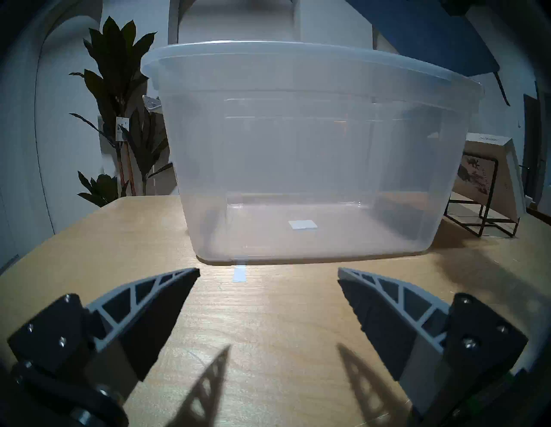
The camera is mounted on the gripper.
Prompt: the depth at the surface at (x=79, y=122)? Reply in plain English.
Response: Measured from the camera, the surface at (x=79, y=122) is 112.9 centimeters away.

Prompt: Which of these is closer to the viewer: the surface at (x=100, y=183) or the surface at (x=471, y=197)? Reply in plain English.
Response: Between the surface at (x=100, y=183) and the surface at (x=471, y=197), the one more in the foreground is the surface at (x=471, y=197).

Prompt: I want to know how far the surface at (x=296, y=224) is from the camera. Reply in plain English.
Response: In camera coordinates, the surface at (x=296, y=224) has a depth of 24.4 centimeters.

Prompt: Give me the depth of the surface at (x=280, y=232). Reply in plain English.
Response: Measured from the camera, the surface at (x=280, y=232) is 24.8 centimeters away.

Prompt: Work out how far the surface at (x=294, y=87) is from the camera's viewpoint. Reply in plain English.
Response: The surface at (x=294, y=87) lies at roughly 18.0 centimeters from the camera.

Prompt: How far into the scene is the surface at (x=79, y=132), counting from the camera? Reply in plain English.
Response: Looking through the camera, the surface at (x=79, y=132) is about 114.9 centimeters away.

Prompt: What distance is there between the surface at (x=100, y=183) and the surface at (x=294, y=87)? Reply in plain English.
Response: Going straight from the surface at (x=100, y=183) to the surface at (x=294, y=87) covers 131.8 centimeters.

